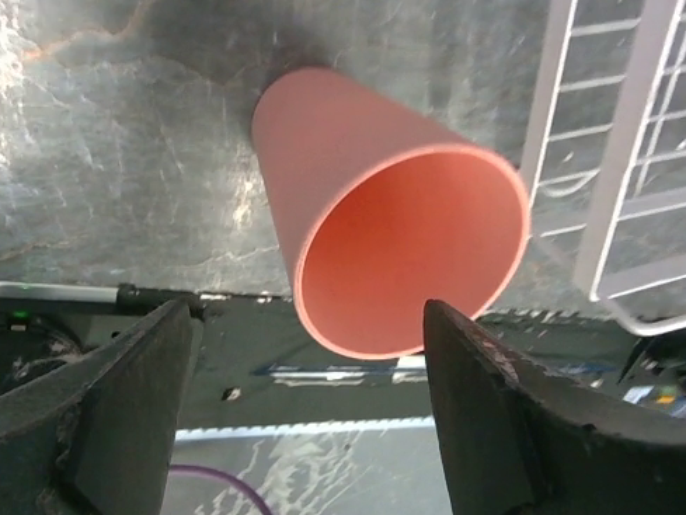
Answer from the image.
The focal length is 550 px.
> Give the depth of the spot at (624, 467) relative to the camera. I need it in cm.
5.5
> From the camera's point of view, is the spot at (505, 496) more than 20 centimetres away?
No
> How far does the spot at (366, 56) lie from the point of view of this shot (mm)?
273
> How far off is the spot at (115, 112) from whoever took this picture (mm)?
245
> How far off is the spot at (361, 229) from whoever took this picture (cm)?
25.6
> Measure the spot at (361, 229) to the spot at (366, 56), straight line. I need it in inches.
3.5
